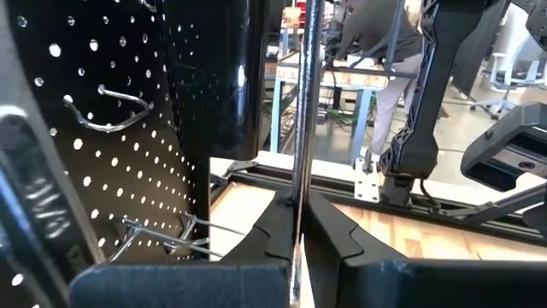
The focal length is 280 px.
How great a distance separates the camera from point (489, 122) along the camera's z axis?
3.544 meters

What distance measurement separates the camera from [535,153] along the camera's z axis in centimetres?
13.4

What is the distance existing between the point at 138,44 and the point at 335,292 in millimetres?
188

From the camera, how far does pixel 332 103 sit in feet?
10.667

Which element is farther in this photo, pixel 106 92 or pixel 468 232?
pixel 468 232

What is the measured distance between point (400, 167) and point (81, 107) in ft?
1.651

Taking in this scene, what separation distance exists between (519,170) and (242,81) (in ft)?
0.558

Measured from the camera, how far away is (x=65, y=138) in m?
0.145

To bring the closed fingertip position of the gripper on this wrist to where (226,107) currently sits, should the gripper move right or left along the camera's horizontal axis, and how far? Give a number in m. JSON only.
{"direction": "left", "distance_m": 0.045}

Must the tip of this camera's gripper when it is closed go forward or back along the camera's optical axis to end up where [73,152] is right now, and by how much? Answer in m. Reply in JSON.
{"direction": "forward", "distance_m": 0.042}

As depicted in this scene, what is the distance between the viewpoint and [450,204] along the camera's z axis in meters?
0.577

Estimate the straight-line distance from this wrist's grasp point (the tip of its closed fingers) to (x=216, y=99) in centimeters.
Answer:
11.9

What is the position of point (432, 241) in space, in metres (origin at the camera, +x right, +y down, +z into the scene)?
(0.290, 0.158, 0.508)

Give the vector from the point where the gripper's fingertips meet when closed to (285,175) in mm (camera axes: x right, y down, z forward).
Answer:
(15, 28, 556)

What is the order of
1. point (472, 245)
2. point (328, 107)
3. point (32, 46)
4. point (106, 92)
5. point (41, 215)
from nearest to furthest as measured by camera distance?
point (32, 46) → point (41, 215) → point (106, 92) → point (472, 245) → point (328, 107)

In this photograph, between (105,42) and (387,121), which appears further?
(387,121)

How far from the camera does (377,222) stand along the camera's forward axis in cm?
55.1

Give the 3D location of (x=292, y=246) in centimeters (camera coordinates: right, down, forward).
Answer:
(0.4, 2.1, 6.5)

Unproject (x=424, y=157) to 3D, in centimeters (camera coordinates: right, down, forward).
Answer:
(27.1, 0.3, 50.2)

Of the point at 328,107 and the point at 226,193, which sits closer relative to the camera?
the point at 226,193

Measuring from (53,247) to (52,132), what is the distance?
0.215 feet

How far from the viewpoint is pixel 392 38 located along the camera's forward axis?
1.759 m

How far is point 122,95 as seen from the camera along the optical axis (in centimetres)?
16.9

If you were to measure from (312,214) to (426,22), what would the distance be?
465 millimetres

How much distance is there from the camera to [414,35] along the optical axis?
1742mm

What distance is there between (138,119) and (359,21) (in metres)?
2.005

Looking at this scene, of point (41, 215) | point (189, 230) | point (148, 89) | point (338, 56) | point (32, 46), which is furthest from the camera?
point (338, 56)
